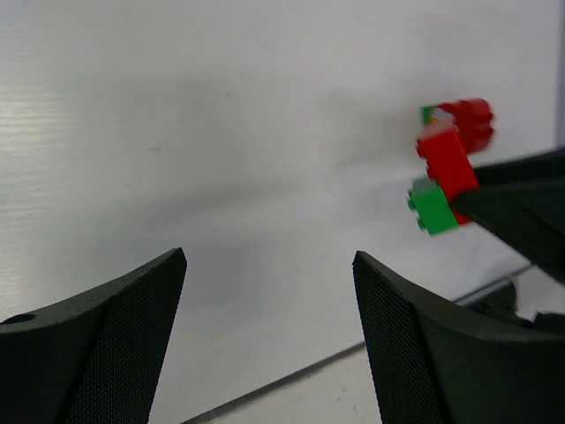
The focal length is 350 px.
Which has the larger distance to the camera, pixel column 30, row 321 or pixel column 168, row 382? pixel column 168, row 382
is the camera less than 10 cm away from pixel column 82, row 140 no
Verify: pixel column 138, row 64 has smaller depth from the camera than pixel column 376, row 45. yes
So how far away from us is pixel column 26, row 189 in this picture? approx. 22.9 cm
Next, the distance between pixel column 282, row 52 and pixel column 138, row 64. approx. 12.8 cm
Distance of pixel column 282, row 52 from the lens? approx. 31.4 cm
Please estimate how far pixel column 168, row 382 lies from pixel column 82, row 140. approx. 20.8 cm
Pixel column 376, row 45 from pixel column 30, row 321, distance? approx. 39.2 cm
